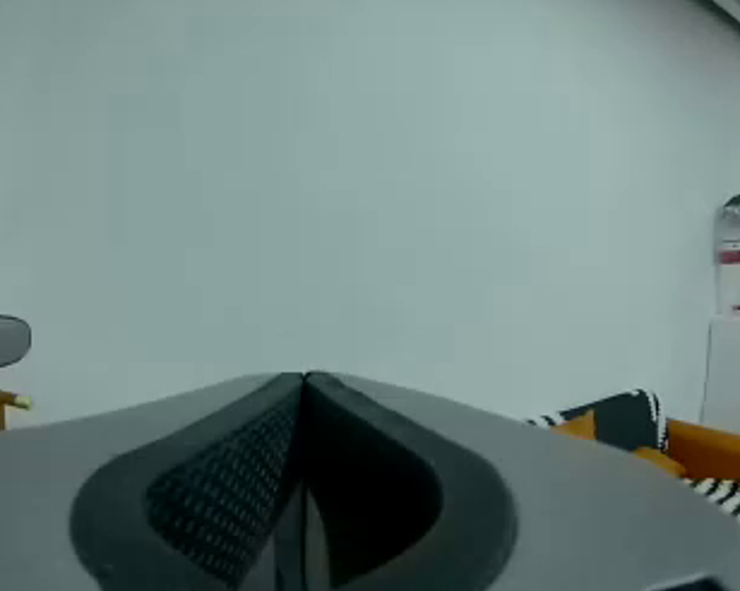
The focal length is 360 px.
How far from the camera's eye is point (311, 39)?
0.887 meters

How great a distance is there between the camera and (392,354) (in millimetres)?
992

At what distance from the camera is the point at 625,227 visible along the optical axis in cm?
126.5

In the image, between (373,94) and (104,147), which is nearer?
(104,147)

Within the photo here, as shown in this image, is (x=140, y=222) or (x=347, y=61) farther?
(x=347, y=61)

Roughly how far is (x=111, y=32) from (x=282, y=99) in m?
0.575

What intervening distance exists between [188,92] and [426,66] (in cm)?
73.8

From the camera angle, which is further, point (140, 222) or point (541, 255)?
point (541, 255)

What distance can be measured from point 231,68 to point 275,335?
74.4 centimetres

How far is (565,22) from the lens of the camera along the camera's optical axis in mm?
1195

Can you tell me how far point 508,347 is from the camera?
43.35 inches

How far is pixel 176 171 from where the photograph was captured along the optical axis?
2.616ft

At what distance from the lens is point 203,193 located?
823 mm

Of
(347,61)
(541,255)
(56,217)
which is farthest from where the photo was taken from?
(541,255)

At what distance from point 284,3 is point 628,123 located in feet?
4.715

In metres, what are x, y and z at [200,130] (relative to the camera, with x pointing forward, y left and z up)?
(0.809, 0.439, 0.420)

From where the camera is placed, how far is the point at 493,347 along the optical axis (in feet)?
3.559

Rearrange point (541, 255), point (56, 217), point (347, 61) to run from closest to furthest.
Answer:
1. point (56, 217)
2. point (347, 61)
3. point (541, 255)

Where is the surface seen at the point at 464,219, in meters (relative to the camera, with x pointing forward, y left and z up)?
(1.047, -0.280, 0.212)

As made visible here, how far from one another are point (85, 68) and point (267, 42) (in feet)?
1.806

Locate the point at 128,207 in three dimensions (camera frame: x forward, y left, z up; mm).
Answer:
(764, 602, 198)

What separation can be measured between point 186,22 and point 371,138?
0.663m

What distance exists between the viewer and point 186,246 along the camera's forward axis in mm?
818
